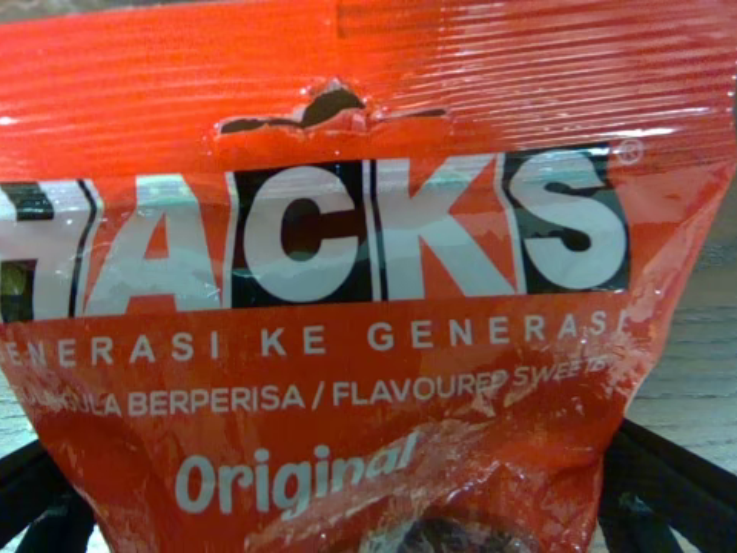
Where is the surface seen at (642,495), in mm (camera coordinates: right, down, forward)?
(41, 33, 78)

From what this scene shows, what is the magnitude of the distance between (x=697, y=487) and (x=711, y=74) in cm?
7.5

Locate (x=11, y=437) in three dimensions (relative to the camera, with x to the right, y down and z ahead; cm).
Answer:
(-7.6, 3.4, 10.1)

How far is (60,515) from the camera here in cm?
8.3

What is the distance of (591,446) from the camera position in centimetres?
7.8

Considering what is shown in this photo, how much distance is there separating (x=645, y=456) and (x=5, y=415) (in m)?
0.12

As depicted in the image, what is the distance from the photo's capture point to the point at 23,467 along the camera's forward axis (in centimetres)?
7.4

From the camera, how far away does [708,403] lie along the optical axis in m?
0.11

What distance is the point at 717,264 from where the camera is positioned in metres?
0.10

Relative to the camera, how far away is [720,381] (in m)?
0.11

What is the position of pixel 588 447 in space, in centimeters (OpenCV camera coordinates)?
(3.3, 2.6, 7.8)

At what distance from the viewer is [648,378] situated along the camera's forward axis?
0.11 m

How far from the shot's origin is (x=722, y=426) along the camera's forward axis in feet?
0.36

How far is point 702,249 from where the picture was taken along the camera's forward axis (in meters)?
0.10
